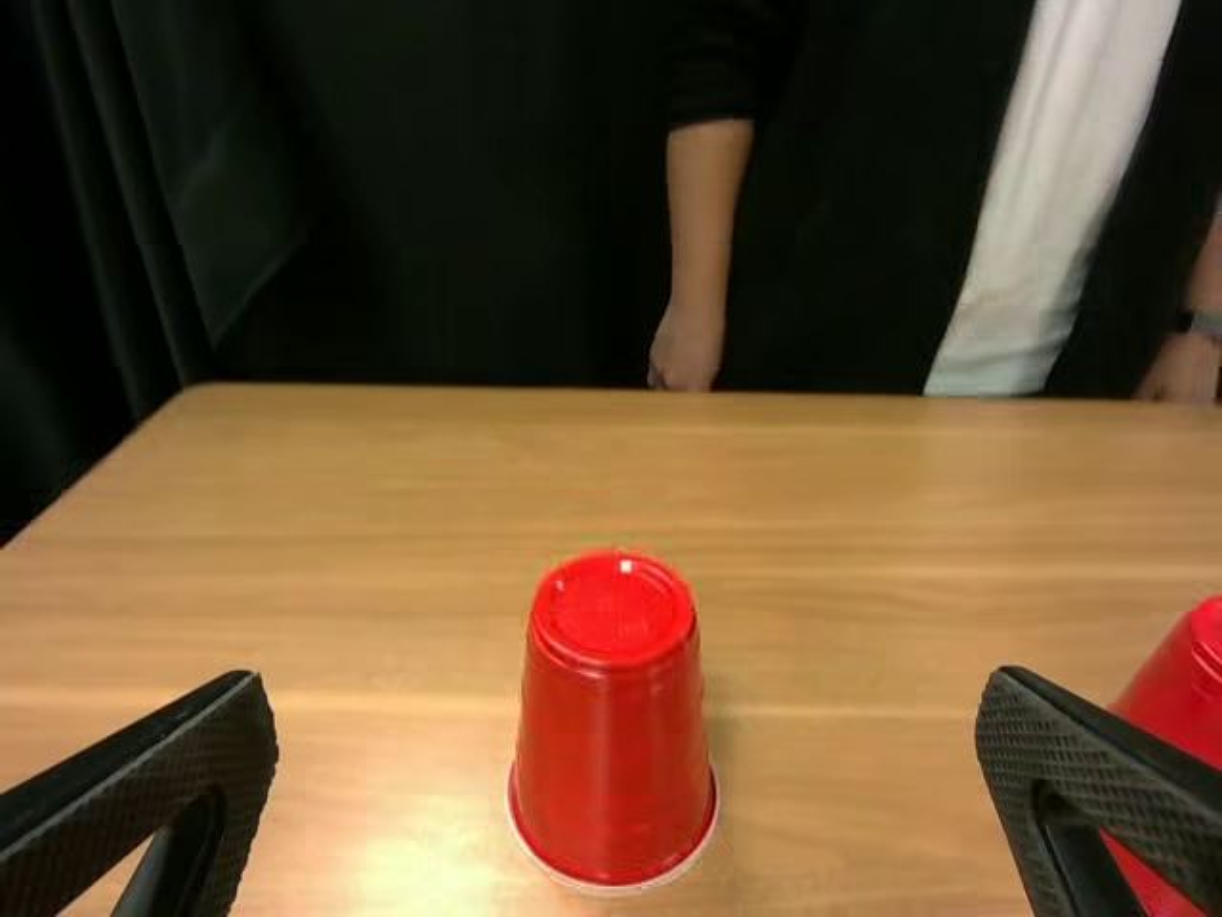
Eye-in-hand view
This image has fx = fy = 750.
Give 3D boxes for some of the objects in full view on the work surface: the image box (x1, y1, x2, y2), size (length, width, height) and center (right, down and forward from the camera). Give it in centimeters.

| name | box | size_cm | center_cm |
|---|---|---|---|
| red plastic cup | [508, 552, 718, 892] | [7.5, 7.4, 11.2] | [0.2, 11.1, 29.7] |

